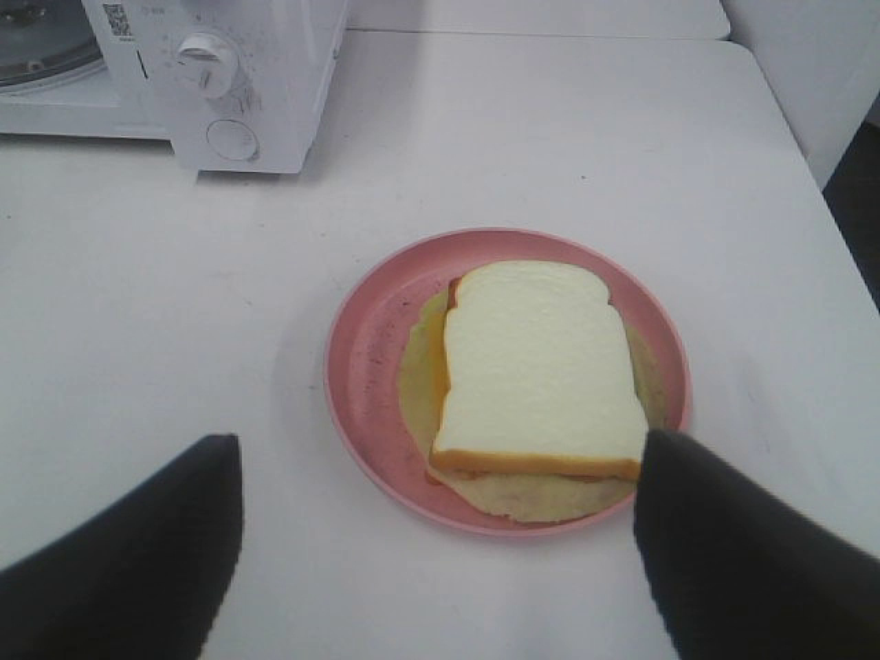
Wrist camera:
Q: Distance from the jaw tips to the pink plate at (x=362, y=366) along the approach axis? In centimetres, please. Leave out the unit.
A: 27.6
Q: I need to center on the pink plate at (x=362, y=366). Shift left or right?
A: left
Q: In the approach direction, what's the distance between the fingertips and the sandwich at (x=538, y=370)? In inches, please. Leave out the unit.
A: 8.8
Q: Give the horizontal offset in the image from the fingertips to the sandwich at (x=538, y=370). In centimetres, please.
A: right by 5.7
